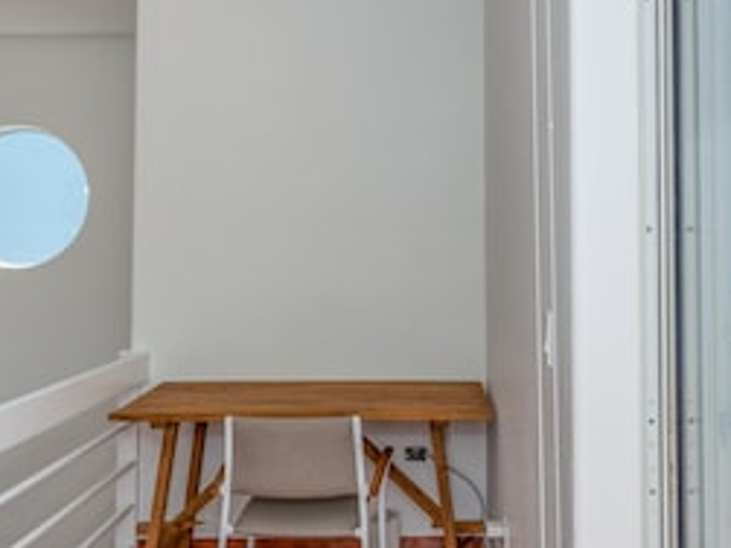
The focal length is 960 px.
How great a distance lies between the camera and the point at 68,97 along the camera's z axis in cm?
514

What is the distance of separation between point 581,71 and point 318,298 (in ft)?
9.07

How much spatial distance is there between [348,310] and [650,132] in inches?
109

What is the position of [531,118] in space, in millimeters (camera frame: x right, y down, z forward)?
(344, -311, 2012)

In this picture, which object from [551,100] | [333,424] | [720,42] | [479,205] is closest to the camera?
[720,42]

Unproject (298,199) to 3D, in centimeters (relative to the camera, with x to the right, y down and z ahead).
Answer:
(-27, -30, 417)

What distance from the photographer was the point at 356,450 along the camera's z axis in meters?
2.82

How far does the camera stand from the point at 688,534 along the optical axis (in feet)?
4.38

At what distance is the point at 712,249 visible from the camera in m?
1.29

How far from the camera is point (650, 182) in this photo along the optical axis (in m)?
1.42

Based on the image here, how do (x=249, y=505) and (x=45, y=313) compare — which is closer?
(x=249, y=505)

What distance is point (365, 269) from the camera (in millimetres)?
4132

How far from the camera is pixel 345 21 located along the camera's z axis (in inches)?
166

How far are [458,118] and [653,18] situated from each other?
2719mm

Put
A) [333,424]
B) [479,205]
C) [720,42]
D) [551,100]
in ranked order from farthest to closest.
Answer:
[479,205]
[333,424]
[551,100]
[720,42]

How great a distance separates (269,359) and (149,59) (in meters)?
1.33

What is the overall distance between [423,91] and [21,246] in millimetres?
2311

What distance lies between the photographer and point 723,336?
1237mm

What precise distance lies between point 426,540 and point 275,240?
1417mm

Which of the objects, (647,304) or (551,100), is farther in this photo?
(551,100)

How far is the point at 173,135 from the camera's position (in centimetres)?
420

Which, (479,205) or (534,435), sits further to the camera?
(479,205)

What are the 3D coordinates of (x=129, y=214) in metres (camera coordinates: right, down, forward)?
(-1.19, -0.28, 5.10)
